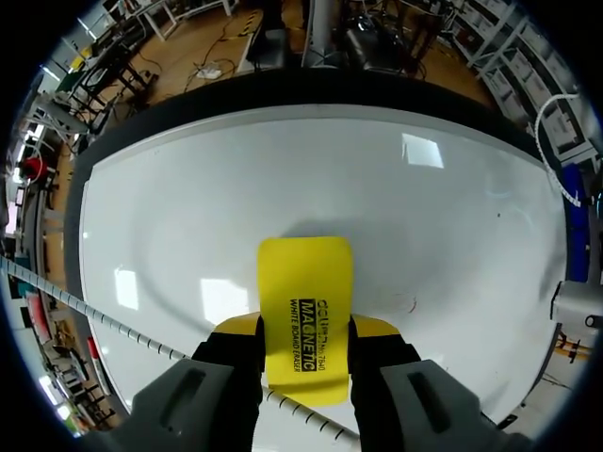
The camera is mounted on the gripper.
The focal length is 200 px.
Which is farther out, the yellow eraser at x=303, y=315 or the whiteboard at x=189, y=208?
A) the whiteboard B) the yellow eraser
A
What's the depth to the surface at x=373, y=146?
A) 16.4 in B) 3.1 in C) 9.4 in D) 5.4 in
D
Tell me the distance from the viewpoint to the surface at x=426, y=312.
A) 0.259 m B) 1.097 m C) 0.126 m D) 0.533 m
C
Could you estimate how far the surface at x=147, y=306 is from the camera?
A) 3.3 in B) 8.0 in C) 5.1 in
C
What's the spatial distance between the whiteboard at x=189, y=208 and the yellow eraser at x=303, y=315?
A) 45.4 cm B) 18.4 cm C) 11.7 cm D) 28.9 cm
C
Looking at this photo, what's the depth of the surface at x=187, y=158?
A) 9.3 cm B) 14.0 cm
B
